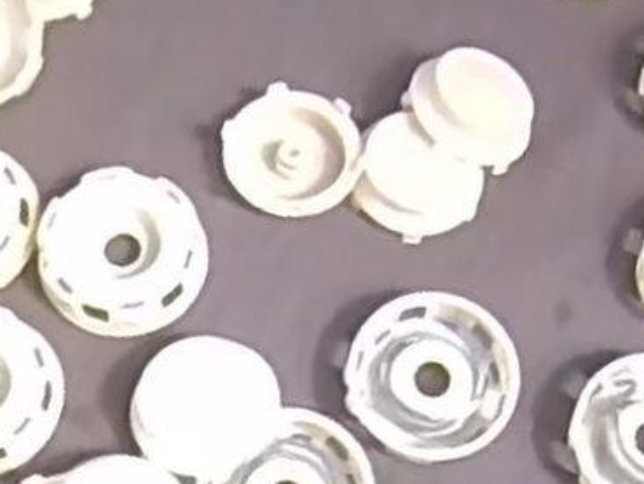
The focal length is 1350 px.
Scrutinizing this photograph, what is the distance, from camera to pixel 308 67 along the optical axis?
22.05 inches

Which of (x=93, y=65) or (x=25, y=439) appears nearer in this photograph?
(x=25, y=439)

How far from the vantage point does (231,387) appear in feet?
1.61

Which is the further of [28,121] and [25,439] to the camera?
[28,121]

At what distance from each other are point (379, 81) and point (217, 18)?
7.4 centimetres

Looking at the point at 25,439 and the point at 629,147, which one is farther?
the point at 629,147

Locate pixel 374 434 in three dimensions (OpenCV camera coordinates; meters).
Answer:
(0.019, 0.070, 0.491)

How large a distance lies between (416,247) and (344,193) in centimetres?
3.5

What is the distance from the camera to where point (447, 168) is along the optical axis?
0.52 m

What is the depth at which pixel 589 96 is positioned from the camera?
55.4 cm

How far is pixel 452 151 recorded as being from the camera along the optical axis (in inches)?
20.42

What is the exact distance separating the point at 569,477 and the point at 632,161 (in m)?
0.14

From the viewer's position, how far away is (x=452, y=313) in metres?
0.51

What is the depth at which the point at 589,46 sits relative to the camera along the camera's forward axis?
56.3cm

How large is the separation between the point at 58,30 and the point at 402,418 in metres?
0.21

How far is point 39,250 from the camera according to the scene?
0.51 metres

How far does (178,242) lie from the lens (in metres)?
0.51

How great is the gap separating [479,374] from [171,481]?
0.12m

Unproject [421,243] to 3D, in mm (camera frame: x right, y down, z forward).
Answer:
(39, 1, 527)

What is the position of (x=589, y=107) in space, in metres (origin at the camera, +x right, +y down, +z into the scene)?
(0.110, -0.056, 0.552)

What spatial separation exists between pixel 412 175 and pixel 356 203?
0.081 ft
